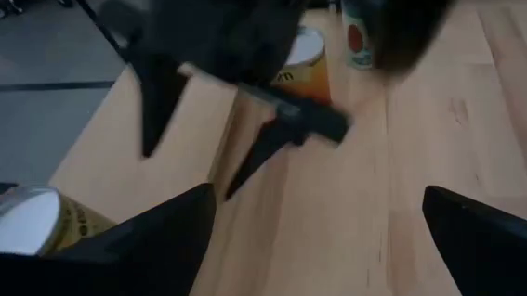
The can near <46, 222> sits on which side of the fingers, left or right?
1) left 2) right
1
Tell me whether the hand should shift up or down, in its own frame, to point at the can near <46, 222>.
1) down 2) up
1
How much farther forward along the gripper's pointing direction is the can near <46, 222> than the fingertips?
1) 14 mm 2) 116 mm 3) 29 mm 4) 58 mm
4
